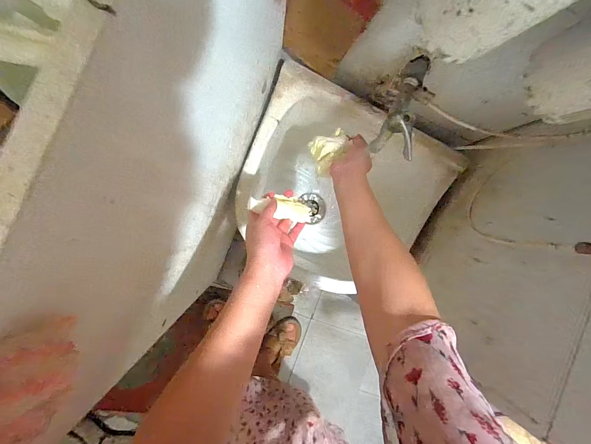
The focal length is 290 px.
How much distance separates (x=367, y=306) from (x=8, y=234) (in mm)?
325

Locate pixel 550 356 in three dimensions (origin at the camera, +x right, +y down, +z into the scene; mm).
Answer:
(310, 163, 347)

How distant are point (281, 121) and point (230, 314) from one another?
16.32 inches

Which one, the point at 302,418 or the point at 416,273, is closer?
the point at 416,273

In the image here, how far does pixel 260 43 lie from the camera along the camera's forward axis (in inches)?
15.60

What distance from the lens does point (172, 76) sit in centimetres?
21.4

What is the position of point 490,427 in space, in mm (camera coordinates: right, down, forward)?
(144, 152, 211)

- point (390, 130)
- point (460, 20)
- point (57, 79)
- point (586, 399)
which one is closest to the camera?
point (57, 79)

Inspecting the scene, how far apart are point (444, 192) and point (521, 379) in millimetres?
370

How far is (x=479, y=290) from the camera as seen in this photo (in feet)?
1.562

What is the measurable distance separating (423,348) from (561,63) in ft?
0.935

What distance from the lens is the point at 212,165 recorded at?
40.7 cm

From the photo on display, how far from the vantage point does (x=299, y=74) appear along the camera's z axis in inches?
21.52

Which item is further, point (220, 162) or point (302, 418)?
point (302, 418)

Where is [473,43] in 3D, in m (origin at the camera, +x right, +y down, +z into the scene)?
(0.150, -0.151, 0.242)

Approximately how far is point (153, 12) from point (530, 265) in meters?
0.524

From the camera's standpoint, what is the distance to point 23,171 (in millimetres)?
120

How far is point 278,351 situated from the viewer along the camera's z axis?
1043mm

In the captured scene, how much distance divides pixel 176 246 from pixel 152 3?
29.2 centimetres

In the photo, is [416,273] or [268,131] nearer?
[416,273]

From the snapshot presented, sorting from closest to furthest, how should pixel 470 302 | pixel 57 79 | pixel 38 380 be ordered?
pixel 57 79, pixel 38 380, pixel 470 302

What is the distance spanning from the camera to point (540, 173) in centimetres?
43.7

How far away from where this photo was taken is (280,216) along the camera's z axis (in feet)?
1.497
